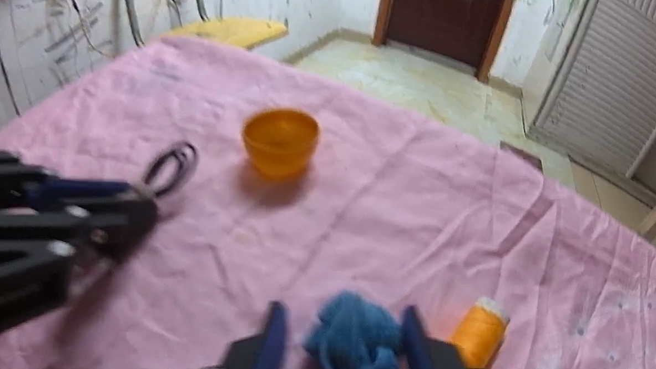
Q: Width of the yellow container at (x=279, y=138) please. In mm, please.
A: 36 mm.
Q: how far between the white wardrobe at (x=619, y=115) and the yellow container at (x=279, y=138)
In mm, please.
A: 2066 mm.
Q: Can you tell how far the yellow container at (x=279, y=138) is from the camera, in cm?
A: 17.9 cm.
